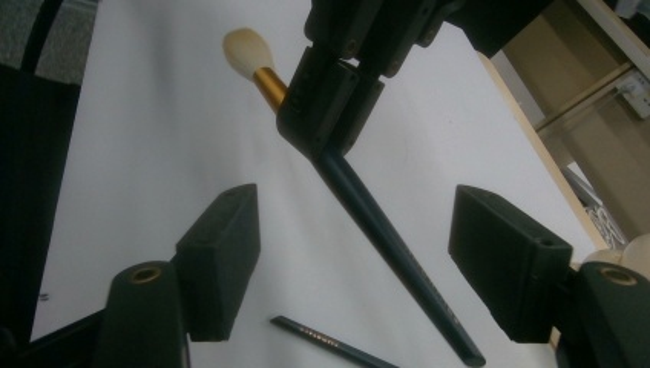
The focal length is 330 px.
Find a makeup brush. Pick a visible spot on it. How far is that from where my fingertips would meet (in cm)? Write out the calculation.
Where the fingertips would meet: at (350, 209), depth: about 11.2 cm
Makeup brush: at (247, 49), depth: about 15.2 cm
Ahead = object depth - fingertip depth = 15.2 - 11.2 = 4.0 cm
Right of the fingertips: about -4.4 cm
Down from the fingertips: about -7.0 cm
Total distance = sqrt(ahead^2 + right^2 + down^2) = sqrt(4.0^2 + (-4.4)^2 + (-7.0)^2) = 9.2 cm
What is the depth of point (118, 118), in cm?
19.0
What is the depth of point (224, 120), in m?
0.225
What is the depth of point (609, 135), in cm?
132.9
